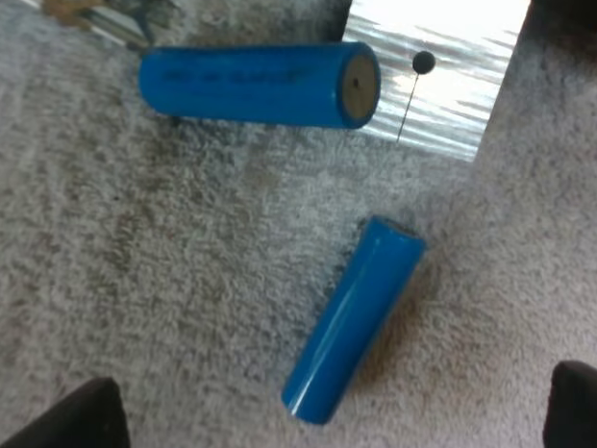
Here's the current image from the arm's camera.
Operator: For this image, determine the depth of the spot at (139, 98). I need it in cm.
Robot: 16.3 cm or so.
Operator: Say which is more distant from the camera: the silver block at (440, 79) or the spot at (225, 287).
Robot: That would be the spot at (225, 287).
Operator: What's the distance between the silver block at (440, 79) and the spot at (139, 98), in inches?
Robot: 3.2 in
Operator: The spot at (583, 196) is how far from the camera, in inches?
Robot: That's 6.5 in.
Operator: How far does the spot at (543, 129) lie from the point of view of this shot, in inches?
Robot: Looks like 6.4 in.
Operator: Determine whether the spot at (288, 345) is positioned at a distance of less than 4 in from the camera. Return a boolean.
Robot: false
